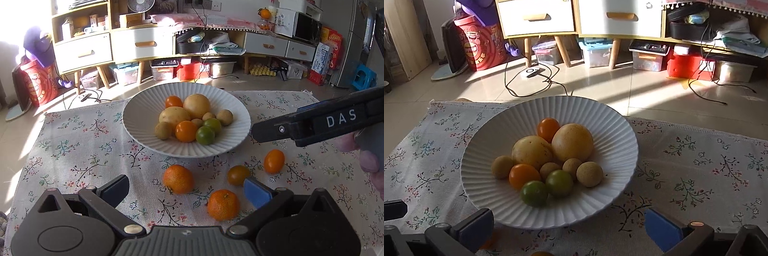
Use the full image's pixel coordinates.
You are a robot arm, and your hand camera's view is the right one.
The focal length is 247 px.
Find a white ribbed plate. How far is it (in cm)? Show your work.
Position in the image: (614, 133)
Edge pixels: (462, 184), (637, 141)
Size in the image = √((637 - 462)² + (184 - 141)²) = 180 px
Real size ≈ 20.1 cm
Depth = focal length × real size / size in the image = 247 × 20.1 / 180 = 27.6 cm
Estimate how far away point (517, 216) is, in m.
0.227
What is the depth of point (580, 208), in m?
0.228
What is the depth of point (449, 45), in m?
1.177
